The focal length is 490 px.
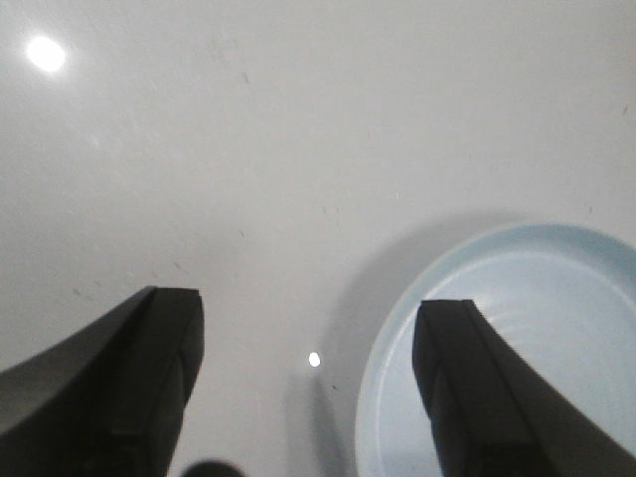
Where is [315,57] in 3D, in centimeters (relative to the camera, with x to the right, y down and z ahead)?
(-0.2, -7.3, 22.3)

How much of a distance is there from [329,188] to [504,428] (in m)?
0.16

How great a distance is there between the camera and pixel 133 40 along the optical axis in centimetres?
21.0

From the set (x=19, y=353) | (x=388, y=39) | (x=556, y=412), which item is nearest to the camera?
(x=556, y=412)

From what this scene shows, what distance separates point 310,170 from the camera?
0.723 feet

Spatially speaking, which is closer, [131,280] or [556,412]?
[556,412]

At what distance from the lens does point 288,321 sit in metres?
0.22

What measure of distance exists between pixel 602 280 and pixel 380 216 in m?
0.12

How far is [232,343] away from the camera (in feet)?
0.69

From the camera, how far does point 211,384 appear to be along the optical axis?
20.9 centimetres

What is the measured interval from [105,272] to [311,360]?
0.10 metres

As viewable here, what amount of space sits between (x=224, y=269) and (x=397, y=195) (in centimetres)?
8.6

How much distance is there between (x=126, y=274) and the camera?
206 millimetres

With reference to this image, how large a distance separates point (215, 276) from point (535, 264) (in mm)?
151

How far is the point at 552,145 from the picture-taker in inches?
9.47

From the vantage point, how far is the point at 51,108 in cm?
20.4

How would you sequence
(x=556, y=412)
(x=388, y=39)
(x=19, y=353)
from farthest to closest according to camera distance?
(x=388, y=39) → (x=19, y=353) → (x=556, y=412)

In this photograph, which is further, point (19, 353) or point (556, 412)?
point (19, 353)

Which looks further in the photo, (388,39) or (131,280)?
(388,39)

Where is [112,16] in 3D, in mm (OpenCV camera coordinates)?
(-87, -85, 208)

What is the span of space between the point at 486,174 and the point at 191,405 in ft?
0.56

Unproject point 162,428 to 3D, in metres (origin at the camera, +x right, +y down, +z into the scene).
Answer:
(-0.025, 0.035, 0.080)

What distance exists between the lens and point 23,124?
0.662ft
